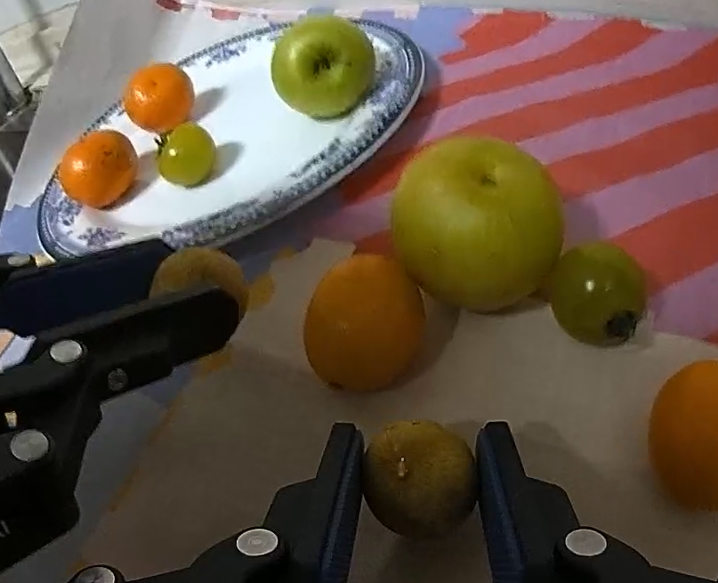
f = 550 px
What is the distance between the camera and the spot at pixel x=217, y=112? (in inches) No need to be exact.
12

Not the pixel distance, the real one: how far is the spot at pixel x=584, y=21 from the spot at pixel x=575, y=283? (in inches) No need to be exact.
8

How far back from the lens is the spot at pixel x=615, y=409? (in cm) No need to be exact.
13

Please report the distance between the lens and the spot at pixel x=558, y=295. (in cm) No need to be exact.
14

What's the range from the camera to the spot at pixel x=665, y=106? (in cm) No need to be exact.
21

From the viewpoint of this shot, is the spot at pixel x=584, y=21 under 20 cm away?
No

